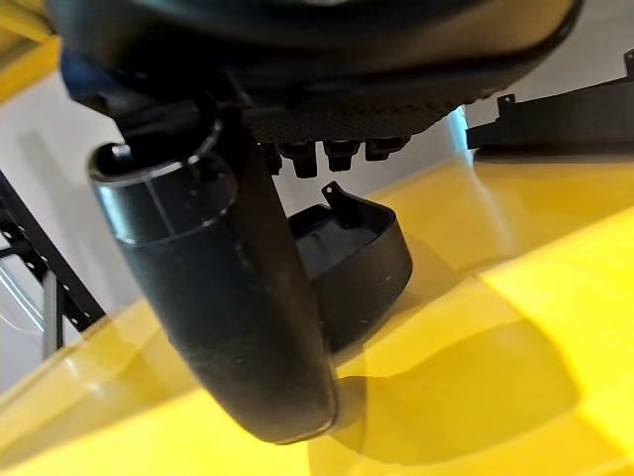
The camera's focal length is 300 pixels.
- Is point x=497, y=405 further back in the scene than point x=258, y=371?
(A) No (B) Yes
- (B)
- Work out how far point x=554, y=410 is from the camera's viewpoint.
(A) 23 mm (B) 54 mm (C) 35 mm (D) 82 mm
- (D)
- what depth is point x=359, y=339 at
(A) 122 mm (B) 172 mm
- (A)
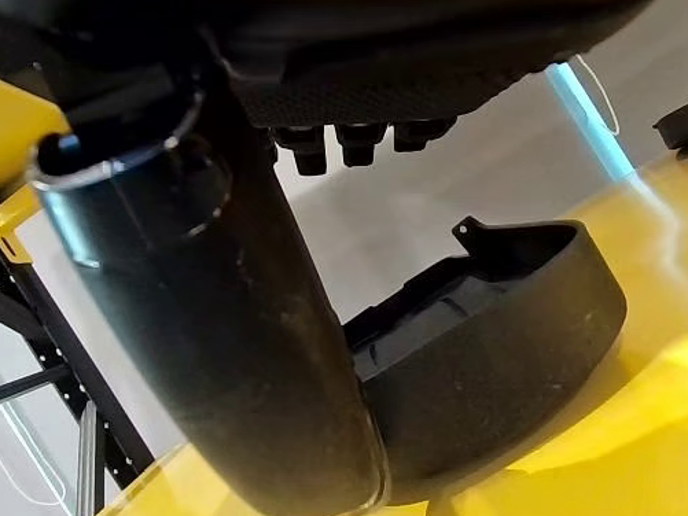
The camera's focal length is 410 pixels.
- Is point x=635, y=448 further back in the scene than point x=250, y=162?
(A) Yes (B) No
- (A)
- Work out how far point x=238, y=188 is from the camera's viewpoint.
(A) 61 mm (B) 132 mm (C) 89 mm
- (A)
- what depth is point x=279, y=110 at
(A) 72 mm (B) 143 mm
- (A)
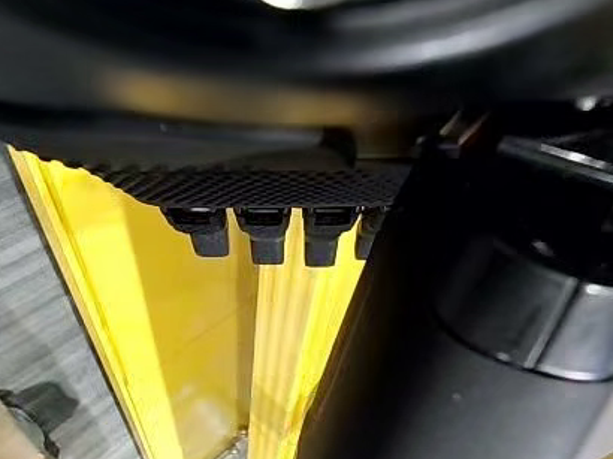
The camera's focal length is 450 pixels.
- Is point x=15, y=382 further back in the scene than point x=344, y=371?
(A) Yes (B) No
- (A)
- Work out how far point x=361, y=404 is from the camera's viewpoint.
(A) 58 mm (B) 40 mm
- (A)
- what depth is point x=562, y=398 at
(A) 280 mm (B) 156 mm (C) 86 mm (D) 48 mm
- (D)
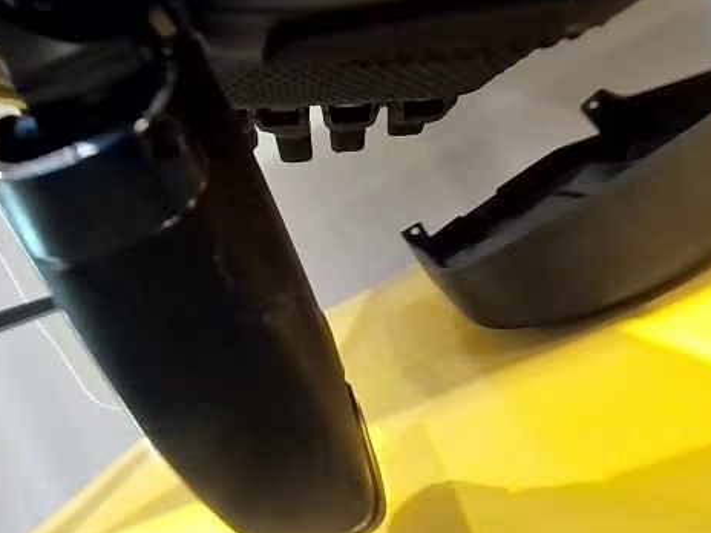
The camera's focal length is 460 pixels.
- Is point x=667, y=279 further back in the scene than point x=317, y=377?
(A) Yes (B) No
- (A)
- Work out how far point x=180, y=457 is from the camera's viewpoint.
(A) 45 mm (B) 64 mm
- (B)
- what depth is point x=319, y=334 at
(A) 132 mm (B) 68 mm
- (B)
